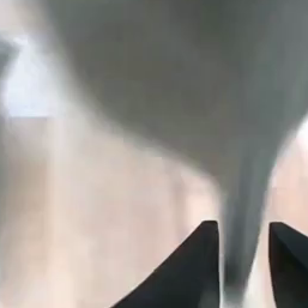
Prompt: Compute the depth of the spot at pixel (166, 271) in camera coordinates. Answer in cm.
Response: Close to 7.5 cm.

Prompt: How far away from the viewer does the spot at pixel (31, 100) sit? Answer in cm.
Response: About 47.6 cm.

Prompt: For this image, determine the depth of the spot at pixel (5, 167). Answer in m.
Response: Its depth is about 0.440 m.

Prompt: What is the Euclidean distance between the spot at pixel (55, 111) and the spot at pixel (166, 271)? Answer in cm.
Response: Around 42.2 cm, point to point.

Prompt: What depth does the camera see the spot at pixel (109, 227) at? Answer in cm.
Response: The camera is 43.2 cm from the spot at pixel (109, 227).

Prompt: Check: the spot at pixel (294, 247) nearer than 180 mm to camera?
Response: Yep

